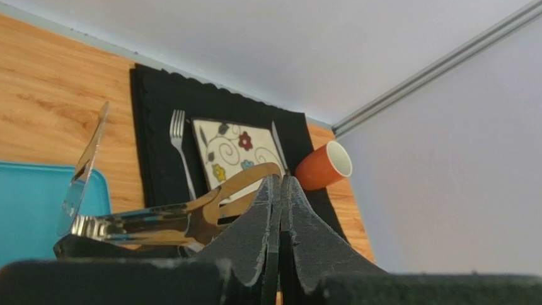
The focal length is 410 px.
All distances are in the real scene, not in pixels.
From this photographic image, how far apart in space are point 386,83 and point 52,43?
743mm

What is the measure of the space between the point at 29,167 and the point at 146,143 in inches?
6.76

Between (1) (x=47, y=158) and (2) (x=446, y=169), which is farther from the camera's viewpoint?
(2) (x=446, y=169)

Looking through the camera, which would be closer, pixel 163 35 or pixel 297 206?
pixel 297 206

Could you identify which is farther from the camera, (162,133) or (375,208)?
(375,208)

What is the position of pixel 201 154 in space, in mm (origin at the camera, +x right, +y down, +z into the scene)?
(-116, 3, 693)

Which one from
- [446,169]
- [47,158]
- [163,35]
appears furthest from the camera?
[446,169]

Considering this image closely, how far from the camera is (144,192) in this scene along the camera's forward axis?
604mm

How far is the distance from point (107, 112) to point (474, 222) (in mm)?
767

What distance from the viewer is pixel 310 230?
0.298 ft

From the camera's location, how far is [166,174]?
0.637 m

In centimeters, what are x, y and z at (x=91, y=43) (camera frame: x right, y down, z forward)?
(-29.5, -18.0, 66.8)

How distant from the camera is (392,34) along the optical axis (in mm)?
853

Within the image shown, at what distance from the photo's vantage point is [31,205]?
0.484 m

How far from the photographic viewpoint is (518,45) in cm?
86.7

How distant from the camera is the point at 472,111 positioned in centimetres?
91.7

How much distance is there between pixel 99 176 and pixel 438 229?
0.734 metres

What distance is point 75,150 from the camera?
1.824 feet

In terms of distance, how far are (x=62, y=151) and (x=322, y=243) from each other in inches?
21.33

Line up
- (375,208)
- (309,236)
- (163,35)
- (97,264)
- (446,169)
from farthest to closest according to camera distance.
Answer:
1. (375,208)
2. (446,169)
3. (163,35)
4. (309,236)
5. (97,264)

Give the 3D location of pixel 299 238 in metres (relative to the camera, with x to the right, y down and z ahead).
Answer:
(0.006, 0.018, 0.087)

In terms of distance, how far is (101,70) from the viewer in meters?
0.651
